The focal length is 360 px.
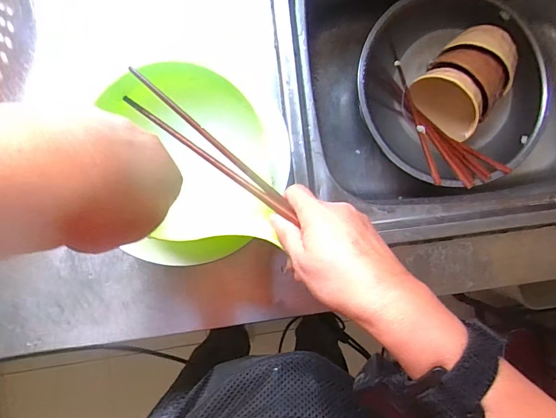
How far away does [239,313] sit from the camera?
0.412 meters

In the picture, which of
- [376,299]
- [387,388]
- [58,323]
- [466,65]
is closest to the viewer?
[376,299]

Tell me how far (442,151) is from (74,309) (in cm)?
52.4

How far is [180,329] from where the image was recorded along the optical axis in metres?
0.405

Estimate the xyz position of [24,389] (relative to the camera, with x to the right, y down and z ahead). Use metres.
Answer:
(-0.763, 0.545, 1.142)

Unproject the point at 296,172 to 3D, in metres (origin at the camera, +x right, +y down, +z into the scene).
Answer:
(0.022, -0.041, 0.411)

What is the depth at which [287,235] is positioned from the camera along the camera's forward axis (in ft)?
0.899

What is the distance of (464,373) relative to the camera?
19.7 centimetres

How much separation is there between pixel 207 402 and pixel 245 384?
0.119 feet

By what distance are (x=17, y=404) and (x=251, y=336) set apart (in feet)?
2.369

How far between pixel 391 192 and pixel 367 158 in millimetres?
70

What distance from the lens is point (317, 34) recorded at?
1.911 ft

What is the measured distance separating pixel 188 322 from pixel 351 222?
0.242 metres

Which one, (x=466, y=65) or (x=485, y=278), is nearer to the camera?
(x=485, y=278)

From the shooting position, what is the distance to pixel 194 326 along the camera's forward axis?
1.336 feet

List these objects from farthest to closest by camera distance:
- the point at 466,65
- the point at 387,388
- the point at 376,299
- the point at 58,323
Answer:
the point at 466,65, the point at 58,323, the point at 387,388, the point at 376,299

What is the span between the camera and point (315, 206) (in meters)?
0.266

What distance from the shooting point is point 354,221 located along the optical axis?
25.8 cm

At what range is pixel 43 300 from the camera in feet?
1.301

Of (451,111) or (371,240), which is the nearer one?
(371,240)

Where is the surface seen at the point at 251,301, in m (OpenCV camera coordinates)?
(-0.029, 0.105, 0.412)

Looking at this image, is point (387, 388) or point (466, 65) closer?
point (387, 388)

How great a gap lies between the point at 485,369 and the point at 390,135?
1.463 ft
